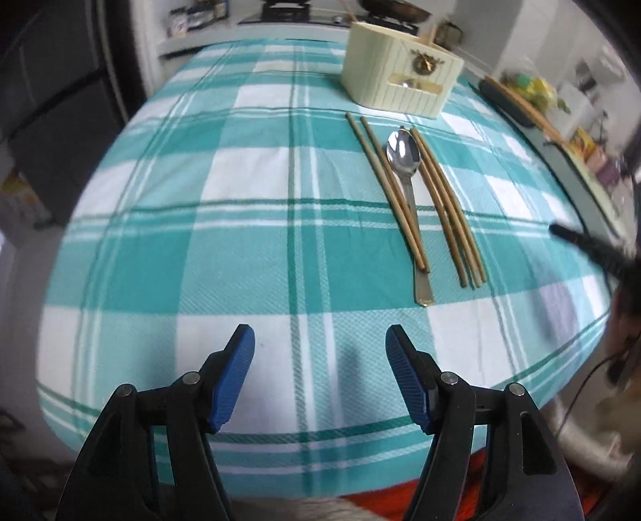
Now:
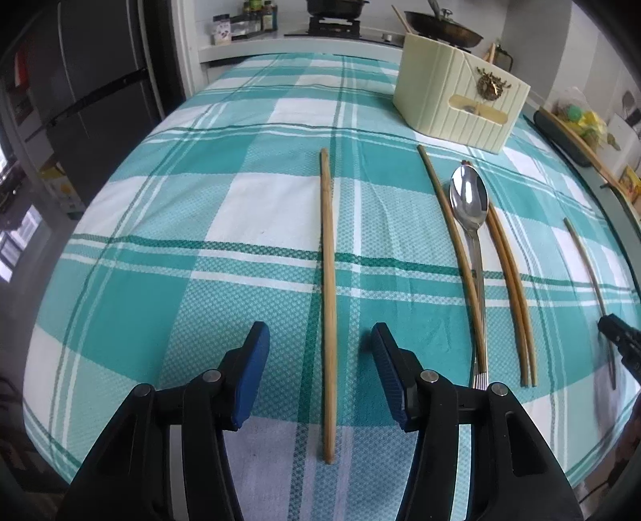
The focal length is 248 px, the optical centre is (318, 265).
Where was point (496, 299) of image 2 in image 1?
[430, 225]
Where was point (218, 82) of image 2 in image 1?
[180, 74]
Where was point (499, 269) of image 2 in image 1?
[432, 204]
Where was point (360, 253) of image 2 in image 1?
[319, 197]
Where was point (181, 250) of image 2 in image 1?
[181, 211]
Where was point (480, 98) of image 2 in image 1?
[415, 74]
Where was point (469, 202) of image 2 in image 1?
[402, 157]
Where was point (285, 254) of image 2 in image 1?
[264, 203]
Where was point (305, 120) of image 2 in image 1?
[265, 104]
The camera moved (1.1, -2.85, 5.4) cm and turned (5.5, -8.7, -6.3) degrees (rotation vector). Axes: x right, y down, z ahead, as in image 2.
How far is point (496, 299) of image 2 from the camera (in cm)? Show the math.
In image 1: (430, 225)
Lens distortion: too large to triangulate
Depth ≈ 13.9 cm
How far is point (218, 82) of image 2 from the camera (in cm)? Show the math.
In image 1: (180, 74)
Lens distortion: too large to triangulate
Depth ≈ 36.2 cm
